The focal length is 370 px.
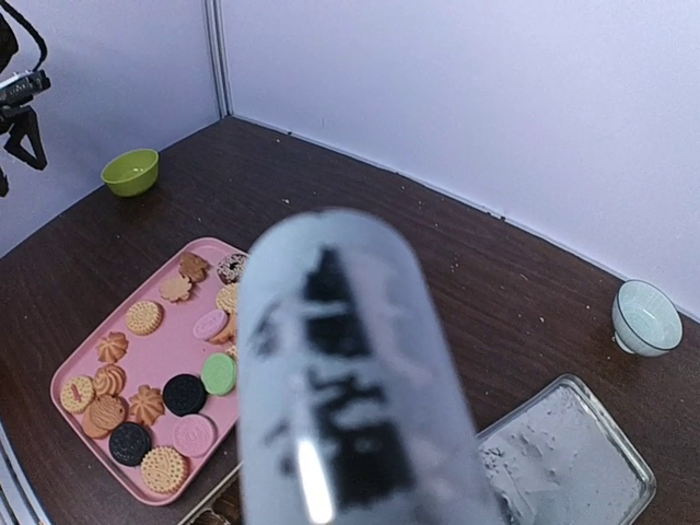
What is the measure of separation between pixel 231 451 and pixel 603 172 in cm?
58.1

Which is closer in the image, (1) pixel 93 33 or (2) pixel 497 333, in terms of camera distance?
(2) pixel 497 333

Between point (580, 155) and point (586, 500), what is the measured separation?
0.442 meters

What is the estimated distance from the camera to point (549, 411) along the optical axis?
340mm

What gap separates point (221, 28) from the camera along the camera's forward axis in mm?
698

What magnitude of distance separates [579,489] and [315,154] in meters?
0.664

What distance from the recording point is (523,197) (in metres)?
0.548

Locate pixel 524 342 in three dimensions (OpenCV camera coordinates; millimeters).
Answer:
(202, 99, 405)

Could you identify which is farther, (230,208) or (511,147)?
(230,208)

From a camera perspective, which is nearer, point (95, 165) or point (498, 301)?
point (498, 301)

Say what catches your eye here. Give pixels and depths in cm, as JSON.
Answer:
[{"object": "small pale bowl", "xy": [646, 316], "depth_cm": 39.3}, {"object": "silver tin lid", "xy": [569, 459], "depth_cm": 30.0}]

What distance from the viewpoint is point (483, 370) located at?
38.1 centimetres

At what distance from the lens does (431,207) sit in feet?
1.910

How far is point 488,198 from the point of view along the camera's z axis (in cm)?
58.8

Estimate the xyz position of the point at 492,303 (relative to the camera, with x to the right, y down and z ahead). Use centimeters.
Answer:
(17.4, 5.5, 44.8)

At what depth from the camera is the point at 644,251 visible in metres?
0.456

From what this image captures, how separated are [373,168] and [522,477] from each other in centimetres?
53.5

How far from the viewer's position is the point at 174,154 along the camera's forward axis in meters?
0.685
